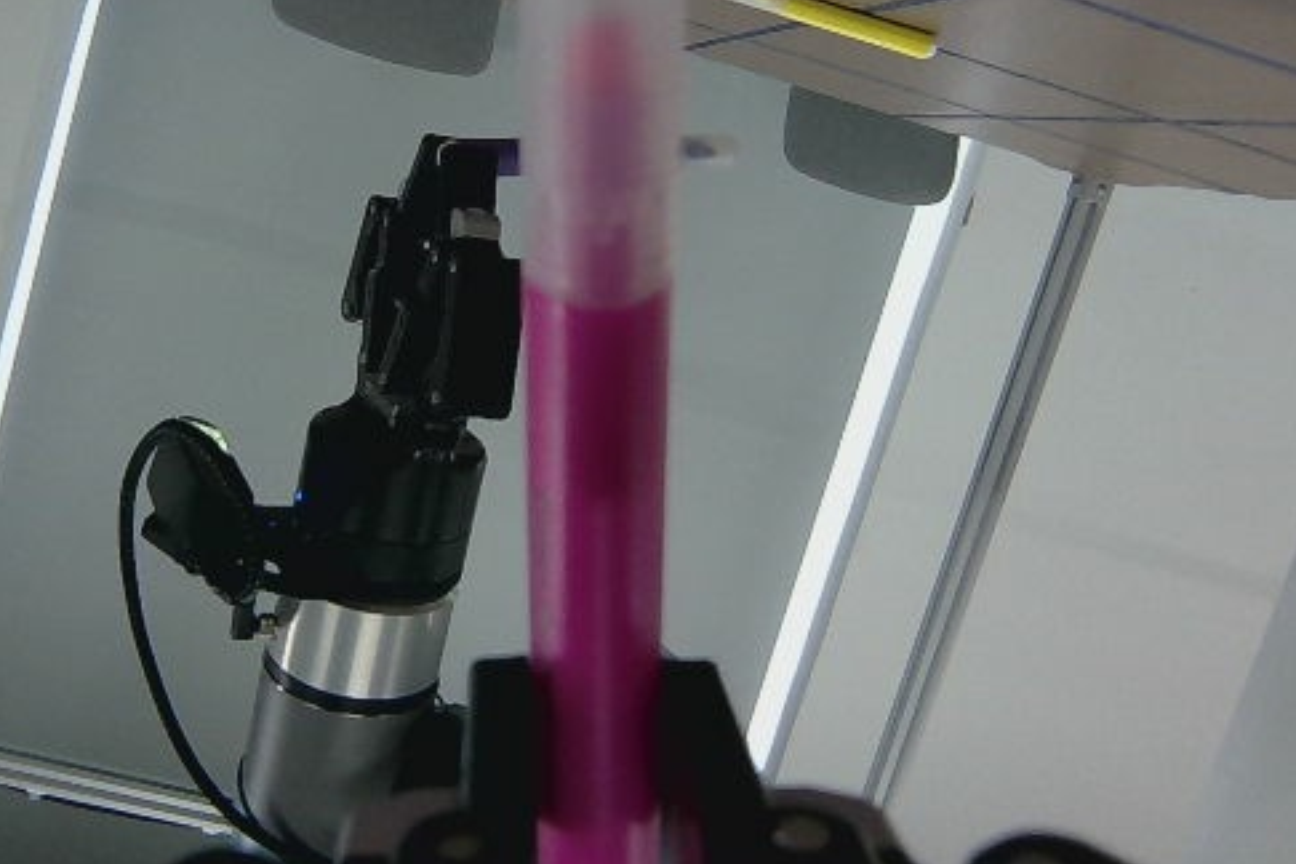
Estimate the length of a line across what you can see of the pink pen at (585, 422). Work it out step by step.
Physical span ≈ 1.5 cm
Edge pixels: (529, 422), (665, 422)
Span in pixels = 665 − 529 = 136 px
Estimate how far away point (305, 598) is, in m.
0.504
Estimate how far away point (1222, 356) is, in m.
2.586
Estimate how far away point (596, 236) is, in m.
0.131
